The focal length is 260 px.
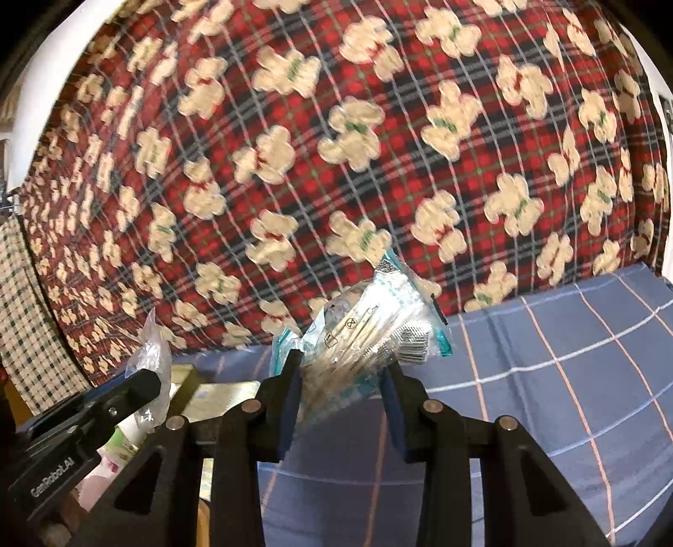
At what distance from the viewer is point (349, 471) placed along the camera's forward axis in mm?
174

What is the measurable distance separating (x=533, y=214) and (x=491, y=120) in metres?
0.116

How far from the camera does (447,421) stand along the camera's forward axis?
0.224ft

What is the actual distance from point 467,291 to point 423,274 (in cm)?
6.3

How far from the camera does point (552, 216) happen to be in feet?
0.717

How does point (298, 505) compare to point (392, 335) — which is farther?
point (298, 505)

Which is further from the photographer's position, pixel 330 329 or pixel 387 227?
pixel 387 227

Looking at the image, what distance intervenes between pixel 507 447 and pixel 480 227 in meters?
0.255

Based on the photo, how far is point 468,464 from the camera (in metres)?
0.050

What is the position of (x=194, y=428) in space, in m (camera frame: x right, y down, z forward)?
(-0.049, 0.047, 0.068)

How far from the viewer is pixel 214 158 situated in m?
0.241

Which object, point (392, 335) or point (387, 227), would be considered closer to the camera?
point (392, 335)

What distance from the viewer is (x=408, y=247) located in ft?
0.929

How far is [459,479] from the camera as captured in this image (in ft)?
0.149

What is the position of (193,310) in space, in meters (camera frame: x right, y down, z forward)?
(-0.231, 0.034, 0.363)

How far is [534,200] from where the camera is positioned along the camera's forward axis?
21.7cm

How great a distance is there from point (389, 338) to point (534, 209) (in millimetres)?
254

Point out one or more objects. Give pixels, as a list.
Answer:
- blue checked cloth [568, 379]
